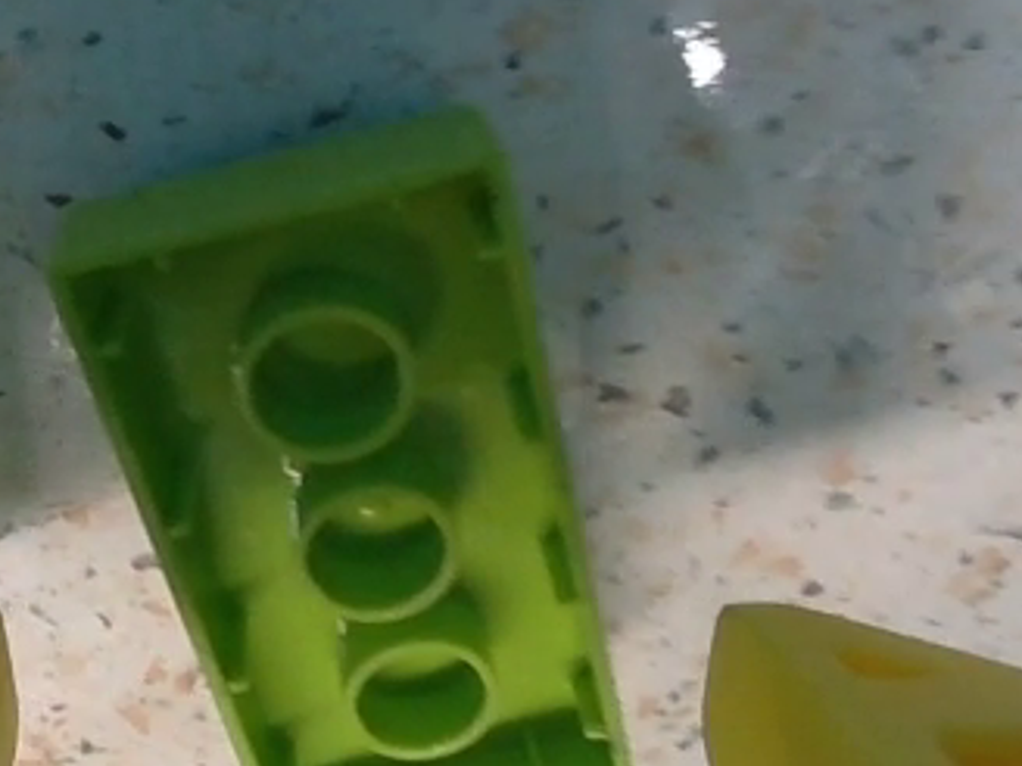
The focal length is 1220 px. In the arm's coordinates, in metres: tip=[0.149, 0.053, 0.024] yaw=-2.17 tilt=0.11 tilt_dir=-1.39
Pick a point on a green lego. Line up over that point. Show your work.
Green lego: pixel (306, 325)
Where the gripper would land: (354, 622)
Offset right in the picture ≈ -0.002 m
Offset up in the picture ≈ 0.025 m
Picture right, in the arm's axes = (cos(yaw), sin(yaw)) = (cos(-2.17), sin(-2.17)) = (-0.564, -0.826)
Picture up, in the arm's axes = (-sin(yaw), cos(yaw)) = (0.826, -0.564)
Move = offset right × picture right + offset up × picture up = -0.002 × (-0.564, -0.826) + 0.025 × (0.826, -0.564) = (0.022, -0.012) m
Goal = tip + move = (0.149, 0.053) + (0.022, -0.012) = (0.171, 0.041) m
Distance to move = √(0.022² + (-0.012)²) = 0.025 m
Lined up to begin with (within 0.02 m)? 0.025 ≥ 0.02, so no
